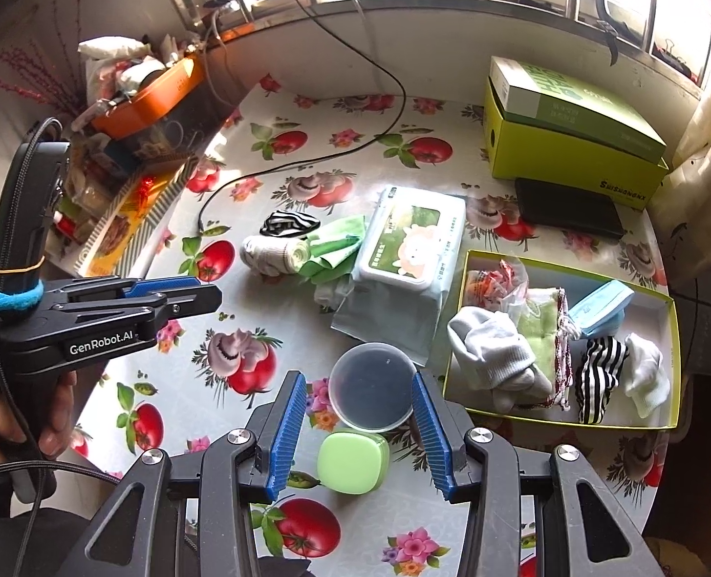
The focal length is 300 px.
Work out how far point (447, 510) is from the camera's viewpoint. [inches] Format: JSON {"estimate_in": 8}
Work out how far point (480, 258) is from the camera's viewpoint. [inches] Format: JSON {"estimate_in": 11}
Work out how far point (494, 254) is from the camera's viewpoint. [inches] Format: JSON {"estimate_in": 11}
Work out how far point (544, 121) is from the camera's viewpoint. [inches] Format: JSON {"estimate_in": 10}
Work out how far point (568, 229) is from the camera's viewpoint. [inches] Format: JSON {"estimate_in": 12}
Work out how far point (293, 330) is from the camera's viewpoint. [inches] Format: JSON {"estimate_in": 13}
